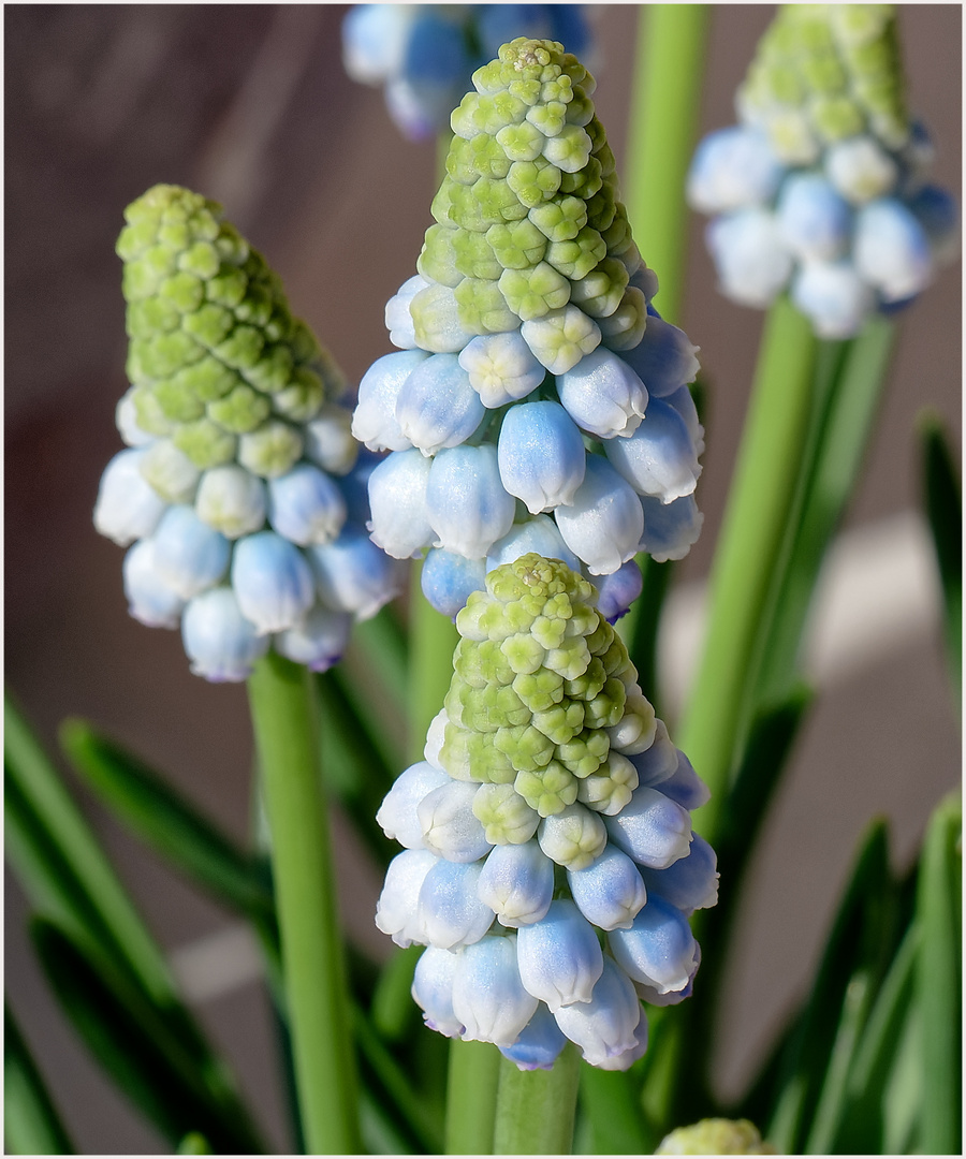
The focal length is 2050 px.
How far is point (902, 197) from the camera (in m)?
0.140
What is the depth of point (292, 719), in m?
0.113
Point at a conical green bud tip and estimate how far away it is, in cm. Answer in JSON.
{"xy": [215, 338], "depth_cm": 10.2}
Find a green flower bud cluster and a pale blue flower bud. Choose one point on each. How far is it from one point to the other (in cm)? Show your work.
Green flower bud cluster: pixel (529, 218), depth ≈ 8.1 cm
Pale blue flower bud: pixel (602, 518), depth ≈ 8.6 cm
Difference in the image plane ≈ 1.2 cm
Depth difference = 8.6 − 8.1 = 0.5 cm
Distance = √(difference in the image plane² + depth difference²) = √(1.2² + 0.5²) = 1.3 cm
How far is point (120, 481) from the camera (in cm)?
11.0
